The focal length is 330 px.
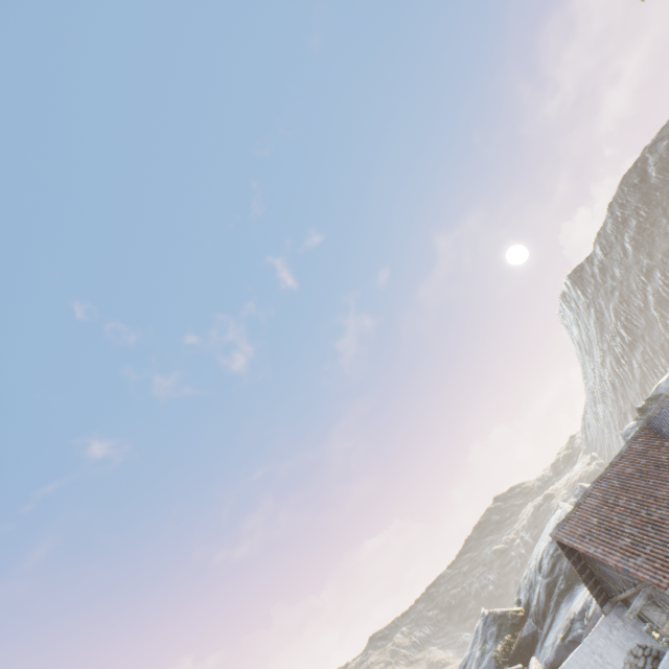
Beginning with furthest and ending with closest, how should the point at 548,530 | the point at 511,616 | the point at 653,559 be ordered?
the point at 548,530, the point at 511,616, the point at 653,559

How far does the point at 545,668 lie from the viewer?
21.7 meters

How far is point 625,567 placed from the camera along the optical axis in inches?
474

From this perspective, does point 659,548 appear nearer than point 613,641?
Yes

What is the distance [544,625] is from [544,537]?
8156 millimetres

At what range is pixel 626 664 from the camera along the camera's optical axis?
14086mm

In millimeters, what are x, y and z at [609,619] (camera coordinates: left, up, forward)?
(-12358, -12780, 15008)

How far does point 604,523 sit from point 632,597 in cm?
349

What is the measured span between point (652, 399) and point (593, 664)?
78.1 feet

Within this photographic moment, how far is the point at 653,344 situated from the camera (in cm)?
7981

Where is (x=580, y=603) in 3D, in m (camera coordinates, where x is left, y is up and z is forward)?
(-15.91, -17.40, 21.62)

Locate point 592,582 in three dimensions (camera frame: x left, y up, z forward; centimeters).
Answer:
(-1152, -1110, 1496)

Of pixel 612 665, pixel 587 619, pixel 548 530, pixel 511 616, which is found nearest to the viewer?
pixel 612 665

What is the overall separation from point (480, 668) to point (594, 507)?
2036cm

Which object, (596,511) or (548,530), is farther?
(548,530)

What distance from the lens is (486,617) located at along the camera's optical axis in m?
28.7

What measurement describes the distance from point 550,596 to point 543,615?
1.54m

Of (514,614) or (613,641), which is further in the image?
(514,614)

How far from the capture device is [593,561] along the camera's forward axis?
47.4 feet

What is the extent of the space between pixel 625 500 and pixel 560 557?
1832 cm

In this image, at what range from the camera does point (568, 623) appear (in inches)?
842

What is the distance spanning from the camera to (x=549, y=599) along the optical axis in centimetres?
2606

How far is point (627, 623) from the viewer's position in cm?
1474
